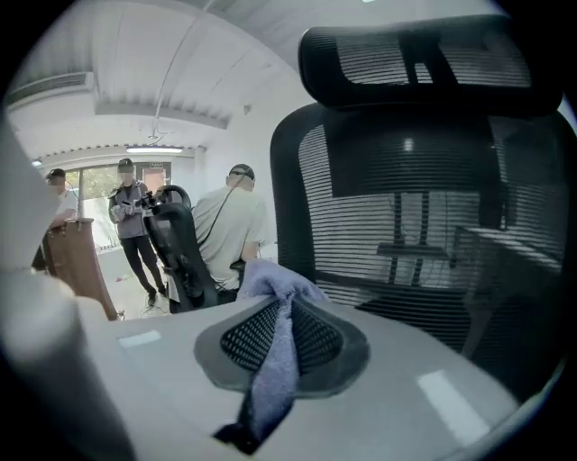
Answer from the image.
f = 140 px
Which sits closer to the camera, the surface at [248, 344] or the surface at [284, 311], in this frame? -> The surface at [248, 344].
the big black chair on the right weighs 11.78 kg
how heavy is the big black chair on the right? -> 11.78 kg
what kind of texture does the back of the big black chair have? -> see-through mesh with fine lines
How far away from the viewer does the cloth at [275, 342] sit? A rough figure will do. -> 0.09 meters.
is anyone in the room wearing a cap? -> yes
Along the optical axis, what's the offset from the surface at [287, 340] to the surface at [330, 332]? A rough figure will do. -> -0.03 meters.
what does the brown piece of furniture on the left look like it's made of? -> wood
